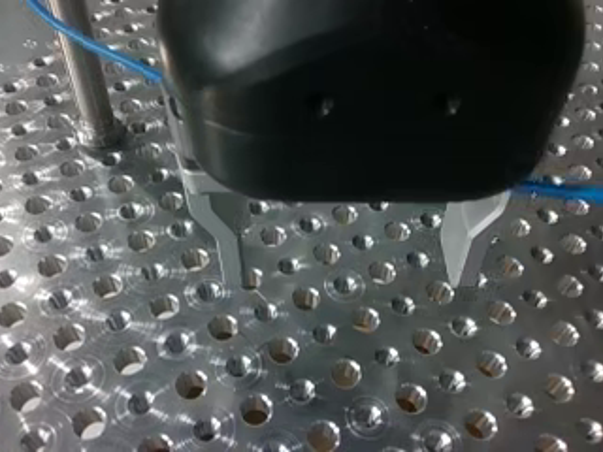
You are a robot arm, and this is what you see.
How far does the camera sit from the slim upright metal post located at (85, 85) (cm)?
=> Roughly 20cm.
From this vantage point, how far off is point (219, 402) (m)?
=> About 0.16m.
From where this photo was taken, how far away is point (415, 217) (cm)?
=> About 21cm.
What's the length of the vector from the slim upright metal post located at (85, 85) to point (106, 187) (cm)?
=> That's roughly 4cm.
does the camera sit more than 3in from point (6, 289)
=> yes
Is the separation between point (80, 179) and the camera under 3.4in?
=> no
